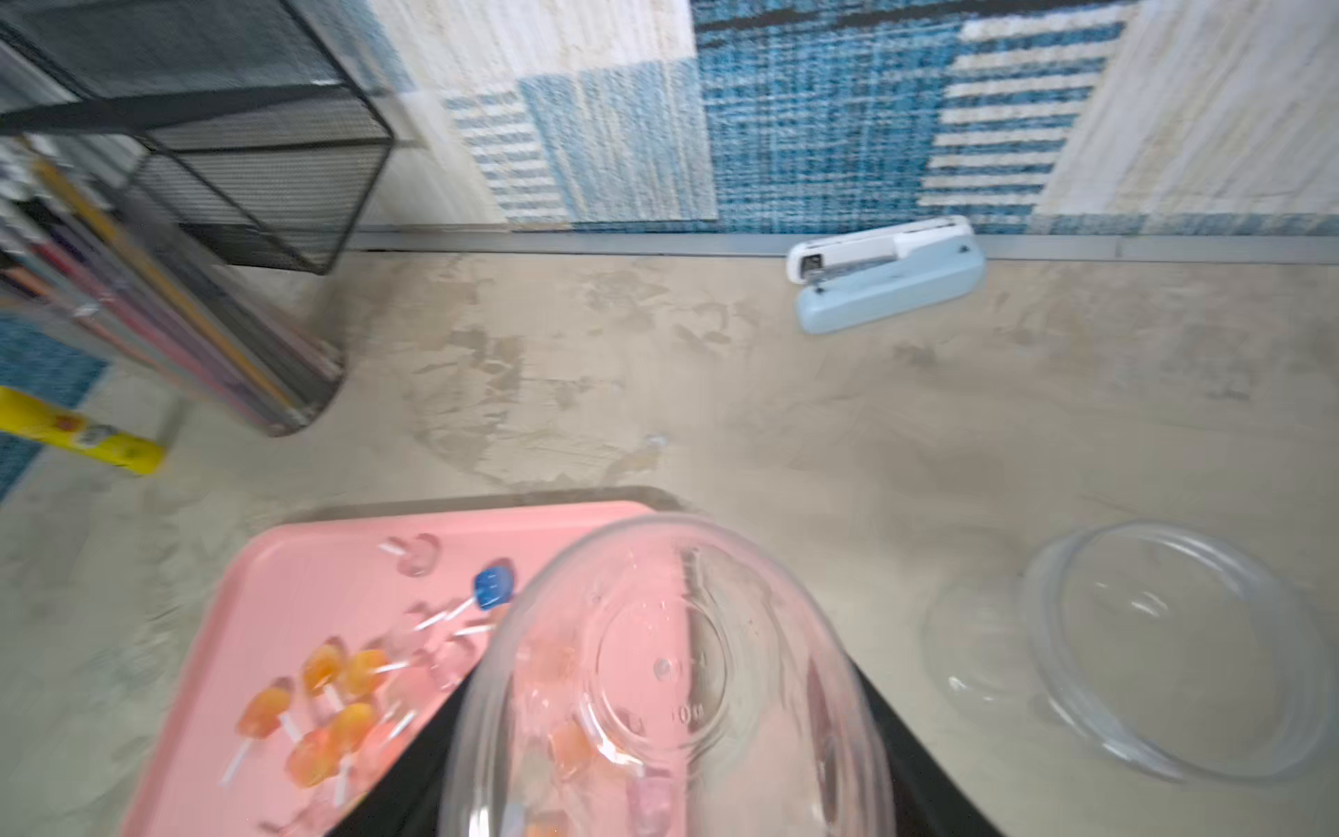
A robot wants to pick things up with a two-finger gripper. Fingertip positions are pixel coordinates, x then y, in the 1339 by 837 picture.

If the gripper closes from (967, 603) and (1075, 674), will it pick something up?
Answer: No

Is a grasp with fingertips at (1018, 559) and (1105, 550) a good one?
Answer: No

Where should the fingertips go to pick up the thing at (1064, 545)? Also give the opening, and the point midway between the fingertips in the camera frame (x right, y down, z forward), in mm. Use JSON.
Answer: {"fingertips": [[1012, 536], [1100, 592]], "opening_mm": 36, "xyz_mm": [178, 63, 212]}

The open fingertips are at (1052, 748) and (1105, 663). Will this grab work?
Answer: Yes

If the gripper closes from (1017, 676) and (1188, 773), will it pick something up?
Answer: No

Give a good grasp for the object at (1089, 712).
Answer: [[1067, 761], [1123, 679]]

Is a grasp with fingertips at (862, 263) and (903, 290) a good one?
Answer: No

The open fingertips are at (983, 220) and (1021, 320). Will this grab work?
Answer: No

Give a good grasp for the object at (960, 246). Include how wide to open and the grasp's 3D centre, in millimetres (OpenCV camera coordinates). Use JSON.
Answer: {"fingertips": [[776, 266], [868, 336]], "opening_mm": 80, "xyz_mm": [102, -70, 306]}

